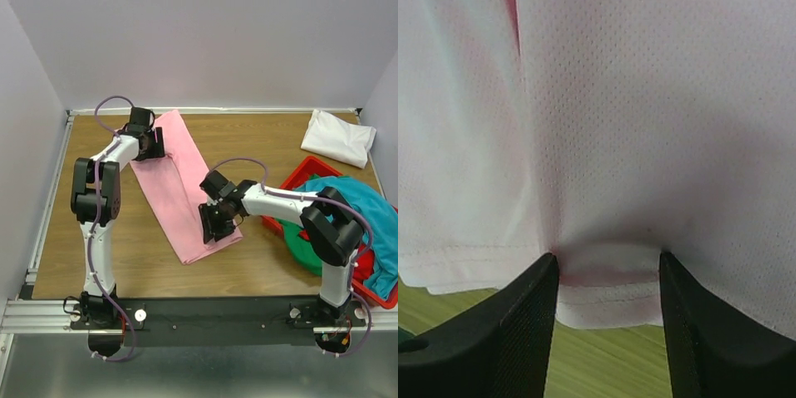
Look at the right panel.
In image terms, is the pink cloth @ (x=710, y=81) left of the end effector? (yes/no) no
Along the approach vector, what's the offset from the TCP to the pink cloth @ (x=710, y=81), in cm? 2.1 centimeters in the pointing direction.
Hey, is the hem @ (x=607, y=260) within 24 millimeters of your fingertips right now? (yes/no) yes
